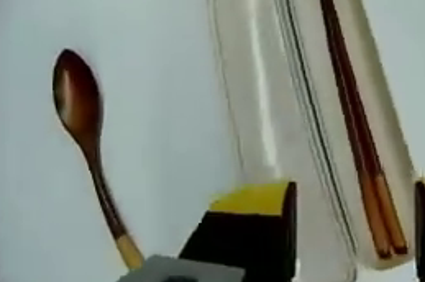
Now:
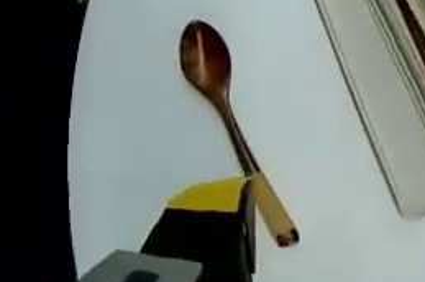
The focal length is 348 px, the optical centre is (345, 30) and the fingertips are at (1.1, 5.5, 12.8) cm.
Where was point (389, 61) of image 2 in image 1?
[295, 101]
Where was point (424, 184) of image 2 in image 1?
[313, 266]
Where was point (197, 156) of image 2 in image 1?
[69, 214]
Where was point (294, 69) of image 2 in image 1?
[171, 112]
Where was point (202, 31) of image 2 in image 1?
[70, 65]
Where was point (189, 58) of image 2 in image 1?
[59, 95]
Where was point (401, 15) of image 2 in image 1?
[319, 36]
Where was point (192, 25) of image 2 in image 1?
[63, 56]
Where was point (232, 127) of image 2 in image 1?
[99, 185]
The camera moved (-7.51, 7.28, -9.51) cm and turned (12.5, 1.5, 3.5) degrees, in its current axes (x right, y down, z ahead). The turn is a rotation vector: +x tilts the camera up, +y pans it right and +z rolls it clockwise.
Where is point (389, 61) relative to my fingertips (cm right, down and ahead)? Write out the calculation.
In image 1: (295, 101)
Lens distortion: small
Corrected for the turn = (295, 101) rotated by (-12.5, -1.5, -3.5) degrees = (289, 189)
Parallax in y = 189 - 61 = 128 px
Pixels from centre = 189 - 30 = 159 px
Depth = (focal length · move down - pixels from centre · move ahead) / parallax = (348 · 7.28 - 159 · (-9.51)) / 128 = (2533.44 - (-1512.09)) / 128 = 4045.53 / 128 = 31.6 cm
Right of the camera = (x - centre x) · depth / focal length = (389 - 345) · 31.6 / 348 = 4.0 cm
Down from the camera = (y - centre y) · depth / focal length = (61 - 30) · 31.6 / 348 = 2.8 cm
From the fingertips = (right, down, depth) - fingertips = (4.0, 2.8, 31.6) - (1.1, 5.5, 12.8) = (2.9, -2.7, 18.8) cm
Would the fingertips close on that exact spot? no
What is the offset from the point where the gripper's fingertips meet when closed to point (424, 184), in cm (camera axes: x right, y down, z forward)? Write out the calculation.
In image 1: (313, 266)
Lens distortion: too large to triangulate
Estimated depth ≈ 24.3 cm
Right of the camera ≈ 6.0 cm
Down from the camera ≈ 11.8 cm
From the fingertips = (right, down, depth) - fingertips = (6.0, 11.8, 24.3) - (1.1, 5.5, 12.8) = (4.9, 6.3, 11.5) cm
Would the fingertips close on that exact spot? no
